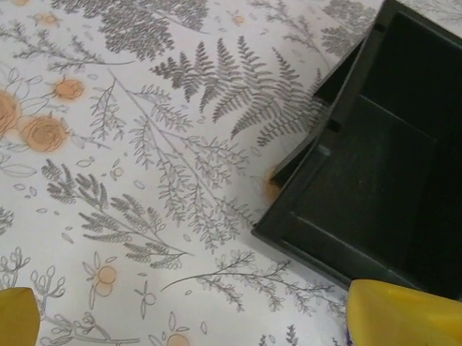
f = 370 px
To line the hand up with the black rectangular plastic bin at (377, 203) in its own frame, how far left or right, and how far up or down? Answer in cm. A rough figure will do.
right: 14 centimeters, down: 7 centimeters

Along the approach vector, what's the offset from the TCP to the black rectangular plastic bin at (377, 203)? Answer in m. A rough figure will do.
0.16 meters

